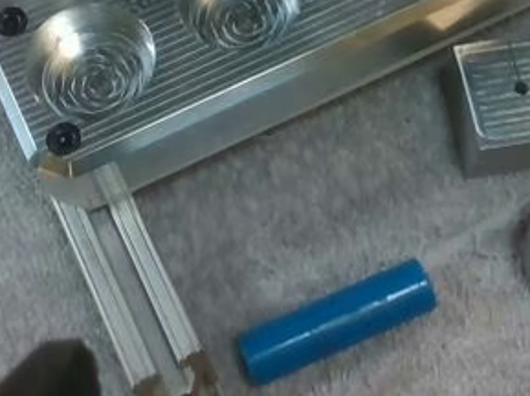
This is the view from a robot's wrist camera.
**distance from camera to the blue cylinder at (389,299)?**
36.2 centimeters

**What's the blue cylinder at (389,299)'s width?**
1.7 centimeters

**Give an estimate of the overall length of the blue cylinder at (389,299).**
6.5 centimeters

